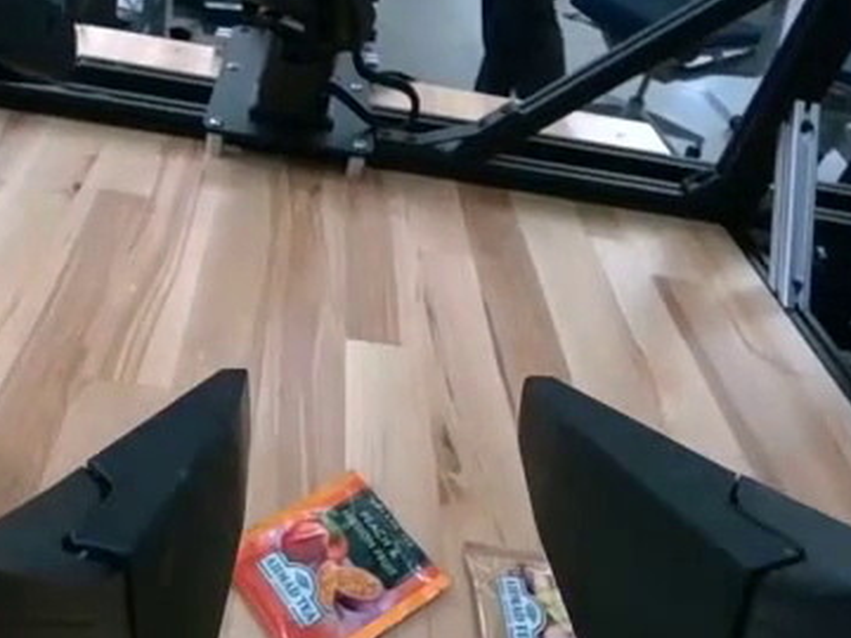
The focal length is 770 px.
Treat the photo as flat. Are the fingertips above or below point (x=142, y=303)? below
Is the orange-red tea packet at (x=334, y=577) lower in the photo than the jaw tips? yes
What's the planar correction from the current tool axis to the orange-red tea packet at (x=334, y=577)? left by 0.4 inches and down by 6.4 inches
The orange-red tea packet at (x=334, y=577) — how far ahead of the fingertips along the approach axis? 5.9 inches
